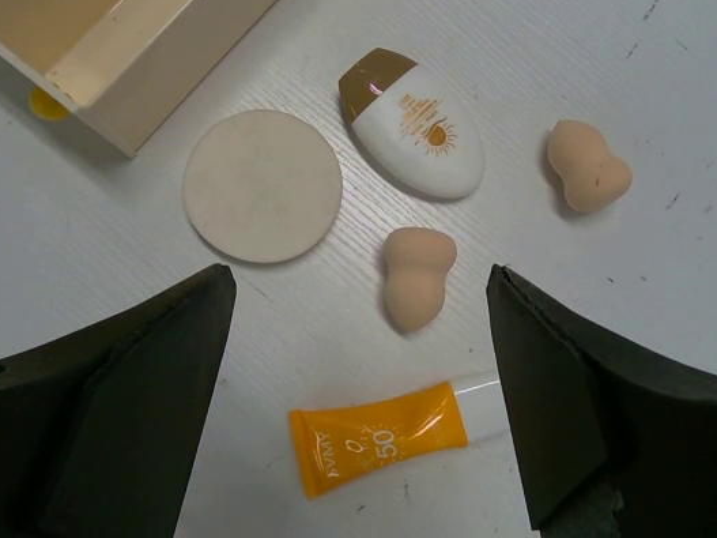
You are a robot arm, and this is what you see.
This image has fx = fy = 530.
Measured against the round cream puff, does the orange tube sit left or right in the frame? Answer: Right
Does the outer peach sponge span more than 80 mm in width? Answer: No
Image-space vertical direction needed to move the round cream puff onto the orange tube: up or down? Answer: Down
From the camera's view, to reach the round cream puff, which way must the outer peach sponge travel horizontally? Answer: Left
Ignoring left and right, is the orange tube up or down from the outer peach sponge in the picture? Answer: Down
